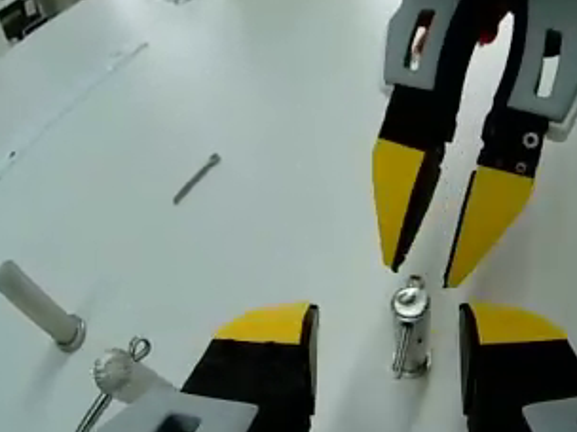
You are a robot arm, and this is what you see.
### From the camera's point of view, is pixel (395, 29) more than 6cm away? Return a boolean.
true

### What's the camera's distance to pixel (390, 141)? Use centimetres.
Around 14cm.

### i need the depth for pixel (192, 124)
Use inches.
14in from the camera.

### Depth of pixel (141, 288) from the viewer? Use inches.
It's roughly 10in from the lens.

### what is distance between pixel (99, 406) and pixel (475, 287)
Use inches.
About 7in.

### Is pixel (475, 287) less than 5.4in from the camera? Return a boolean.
false

